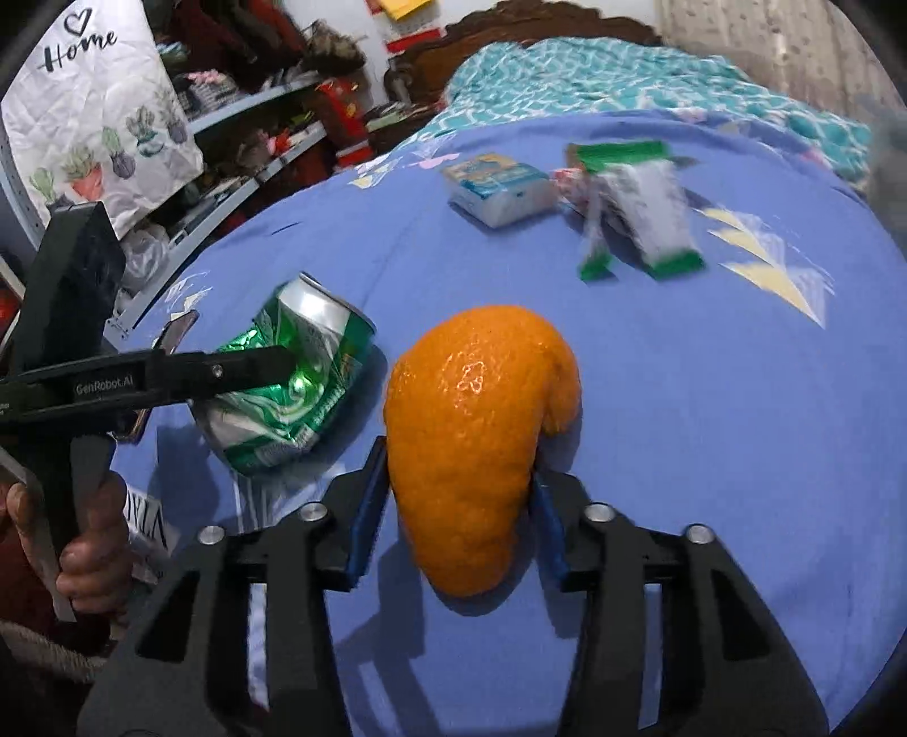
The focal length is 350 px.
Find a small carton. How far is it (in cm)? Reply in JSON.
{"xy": [499, 190], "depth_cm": 22.7}
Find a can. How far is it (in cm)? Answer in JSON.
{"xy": [295, 384], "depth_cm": 14.7}
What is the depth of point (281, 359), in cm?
14.5
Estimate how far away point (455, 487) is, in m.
0.09
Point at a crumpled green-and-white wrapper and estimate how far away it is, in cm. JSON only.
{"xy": [635, 210], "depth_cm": 16.7}
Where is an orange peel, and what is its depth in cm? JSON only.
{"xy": [482, 431], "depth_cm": 8.7}
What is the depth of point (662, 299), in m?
0.16
